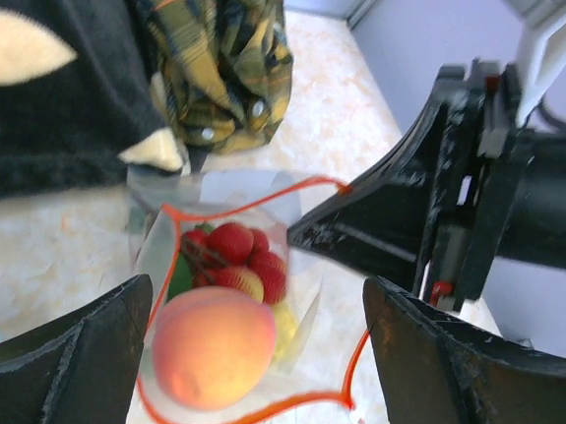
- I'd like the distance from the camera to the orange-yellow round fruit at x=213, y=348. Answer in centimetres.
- About 22 centimetres.
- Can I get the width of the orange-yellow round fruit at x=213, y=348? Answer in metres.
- Just about 0.07 metres.
